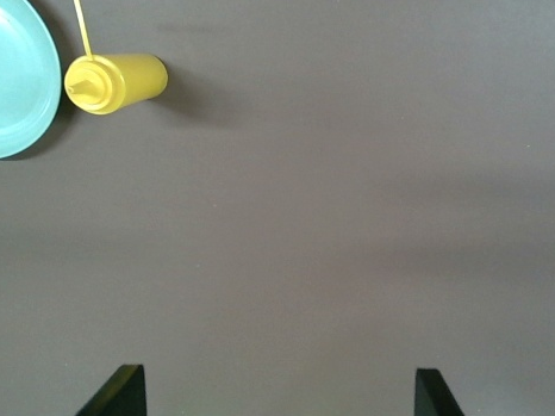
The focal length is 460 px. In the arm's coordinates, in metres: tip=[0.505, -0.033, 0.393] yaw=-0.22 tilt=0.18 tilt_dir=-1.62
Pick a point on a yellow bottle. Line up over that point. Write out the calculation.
Yellow bottle: at (116, 82)
Going straight down, the gripper lands at: (291, 164)
Error right in the image: about -0.139 m
Error up in the image: about 0.098 m
Image right, in the arm's axes = (cos(yaw), sin(yaw)) = (cos(-0.22), sin(-0.22)) = (0.976, -0.218)
Image up, in the arm's axes = (-sin(yaw), cos(yaw)) = (0.218, 0.976)
Move = error right * image right + error up * image up = -0.139 * (0.976, -0.218) + 0.098 * (0.218, 0.976) = (-0.114, 0.126) m
Goal = tip + move = (0.505, -0.033) + (-0.114, 0.126) = (0.391, 0.093) m
Distance to move = sqrt((-0.114)^2 + 0.126^2) = 0.170 m
Already lined up (within 0.02 m)? 0.170 >= 0.02, so no
